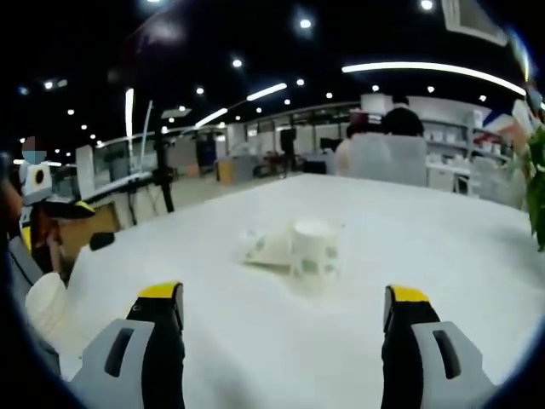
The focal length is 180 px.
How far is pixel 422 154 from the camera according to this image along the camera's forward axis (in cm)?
68.6

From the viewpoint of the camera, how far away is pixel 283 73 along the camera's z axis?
11.080 feet

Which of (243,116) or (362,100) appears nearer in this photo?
(362,100)

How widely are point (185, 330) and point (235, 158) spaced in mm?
5373

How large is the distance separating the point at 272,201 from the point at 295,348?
49.1 centimetres

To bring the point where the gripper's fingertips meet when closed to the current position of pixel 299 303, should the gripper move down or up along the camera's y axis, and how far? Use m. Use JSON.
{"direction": "down", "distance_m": 0.056}

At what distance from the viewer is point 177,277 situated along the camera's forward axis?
0.232 metres

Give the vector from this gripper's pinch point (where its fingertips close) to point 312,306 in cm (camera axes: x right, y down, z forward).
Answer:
(2.3, 5.7, 5.4)

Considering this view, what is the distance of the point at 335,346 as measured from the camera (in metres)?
0.126

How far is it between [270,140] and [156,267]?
217.81 inches

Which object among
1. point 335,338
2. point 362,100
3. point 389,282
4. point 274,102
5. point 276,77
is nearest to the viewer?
point 335,338

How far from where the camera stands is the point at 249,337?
0.143 meters

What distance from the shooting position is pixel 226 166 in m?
5.172

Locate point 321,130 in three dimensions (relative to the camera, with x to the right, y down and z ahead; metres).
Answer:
(1.206, -2.309, 5.031)

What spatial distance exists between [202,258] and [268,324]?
181mm

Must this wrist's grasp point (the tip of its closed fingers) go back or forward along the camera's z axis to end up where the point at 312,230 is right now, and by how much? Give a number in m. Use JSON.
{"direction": "forward", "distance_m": 0.058}

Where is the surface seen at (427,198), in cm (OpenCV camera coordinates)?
(55.8, -3.5, 52.3)

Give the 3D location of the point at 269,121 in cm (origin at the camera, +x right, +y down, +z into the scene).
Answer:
(-37.1, -266.3, 516.2)

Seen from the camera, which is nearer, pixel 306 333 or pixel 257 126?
pixel 306 333

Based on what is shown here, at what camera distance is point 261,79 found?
357.6cm

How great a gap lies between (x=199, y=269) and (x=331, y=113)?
5.602m

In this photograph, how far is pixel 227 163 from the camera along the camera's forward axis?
5.122m

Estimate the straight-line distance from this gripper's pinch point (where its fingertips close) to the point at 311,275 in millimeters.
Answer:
63

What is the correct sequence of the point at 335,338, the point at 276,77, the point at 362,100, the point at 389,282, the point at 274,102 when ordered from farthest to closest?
the point at 274,102 > the point at 362,100 > the point at 276,77 > the point at 389,282 > the point at 335,338

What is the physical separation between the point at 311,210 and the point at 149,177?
1.728 feet

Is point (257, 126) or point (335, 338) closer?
point (335, 338)

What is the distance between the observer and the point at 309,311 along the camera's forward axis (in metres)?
0.175
